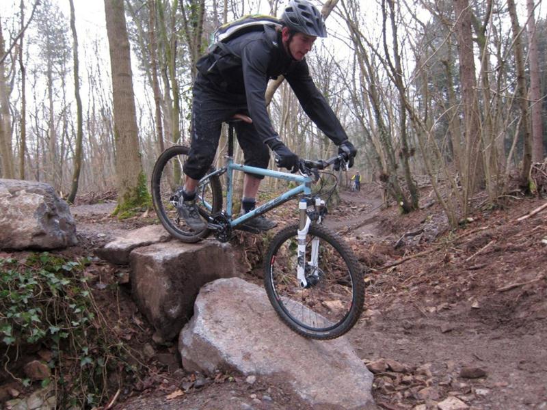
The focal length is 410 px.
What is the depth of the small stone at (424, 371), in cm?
295.1
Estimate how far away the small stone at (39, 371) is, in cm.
284.2
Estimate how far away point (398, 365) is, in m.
2.984
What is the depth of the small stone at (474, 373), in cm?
276.4
